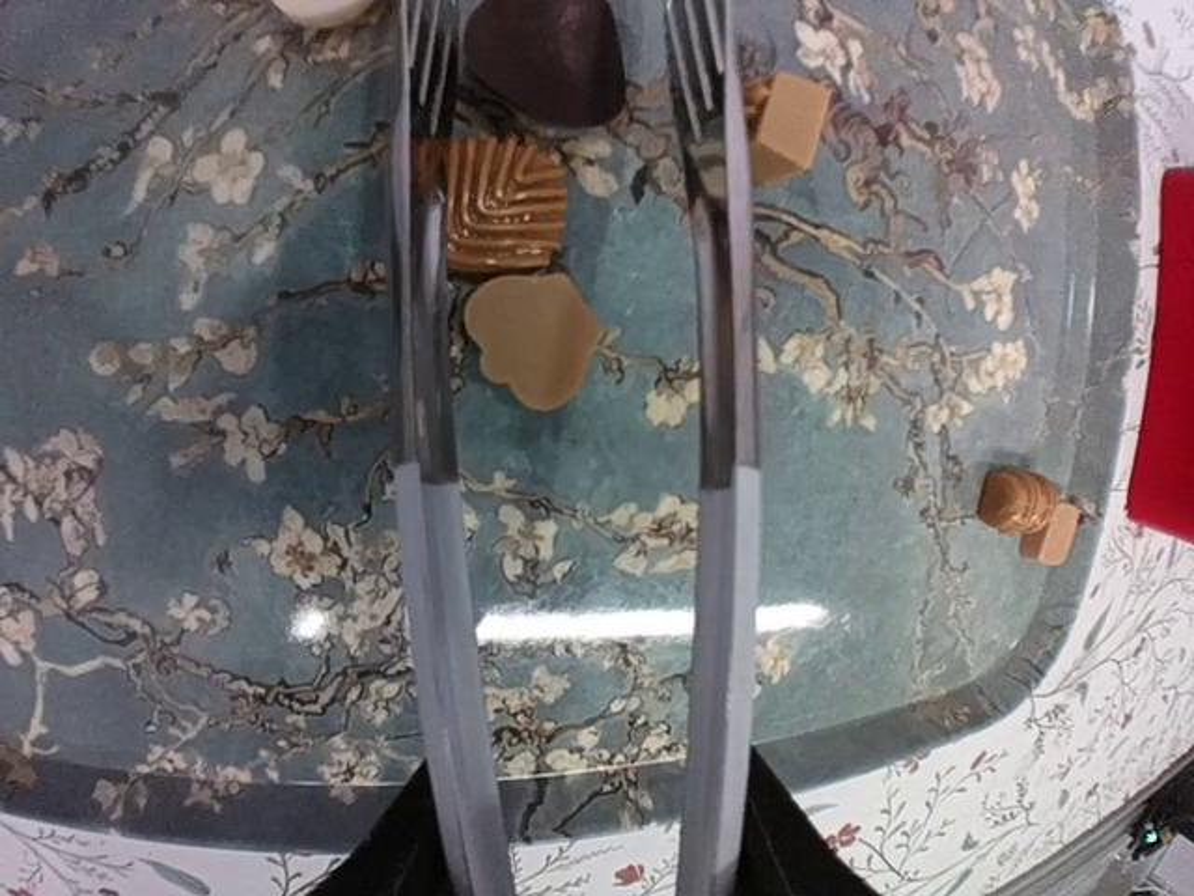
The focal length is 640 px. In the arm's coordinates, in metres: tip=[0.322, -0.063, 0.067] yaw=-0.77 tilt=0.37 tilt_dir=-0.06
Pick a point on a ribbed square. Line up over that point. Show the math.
Ribbed square: at (500, 204)
Where the gripper would land: (525, 609)
Error right in the picture ≈ -0.006 m
Error up in the picture ≈ 0.089 m
Picture right, in the arm's axes = (cos(yaw), sin(yaw)) = (cos(-0.77), sin(-0.77)) = (0.718, -0.696)
Picture up, in the arm's axes = (-sin(yaw), cos(yaw)) = (0.696, 0.718)
Move = error right * picture right + error up * picture up = -0.006 * (0.718, -0.696) + 0.089 * (0.696, 0.718) = (0.058, 0.068) m
Goal = tip + move = (0.322, -0.063) + (0.058, 0.068) = (0.380, 0.005) m
Length of the move = sqrt(0.058^2 + 0.068^2) = 0.089 m
Already lined up (within 0.02 m)? 0.089 >= 0.02, so no
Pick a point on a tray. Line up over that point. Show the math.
Tray: at (226, 615)
Where the gripper would land: (525, 609)
Error right in the picture ≈ -0.072 m
Error up in the picture ≈ 0.004 m
Picture right, in the arm's axes = (cos(yaw), sin(yaw)) = (cos(-0.77), sin(-0.77)) = (0.718, -0.696)
Picture up, in the arm's axes = (-sin(yaw), cos(yaw)) = (0.696, 0.718)
Move = error right * picture right + error up * picture up = -0.072 * (0.718, -0.696) + 0.004 * (0.696, 0.718) = (-0.049, 0.053) m
Goal = tip + move = (0.322, -0.063) + (-0.049, 0.053) = (0.273, -0.010) m
Length of the move = sqrt((-0.049)^2 + 0.053^2) = 0.072 m
Already lined up (within 0.02 m)? 0.072 >= 0.02, so no
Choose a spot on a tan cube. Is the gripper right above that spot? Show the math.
Tan cube: at (786, 122)
Where the gripper would land: (525, 609)
Error right in the picture ≈ 0.051 m
Error up in the picture ≈ 0.110 m
Picture right, in the arm's axes = (cos(yaw), sin(yaw)) = (cos(-0.77), sin(-0.77)) = (0.718, -0.696)
Picture up, in the arm's axes = (-sin(yaw), cos(yaw)) = (0.696, 0.718)
Move = error right * picture right + error up * picture up = 0.051 * (0.718, -0.696) + 0.110 * (0.696, 0.718) = (0.113, 0.043) m
Goal = tip + move = (0.322, -0.063) + (0.113, 0.043) = (0.435, -0.020) m
Length of the move = sqrt(0.113^2 + 0.043^2) = 0.121 m
Lined up (within 0.02 m)? 0.121 >= 0.02, so no
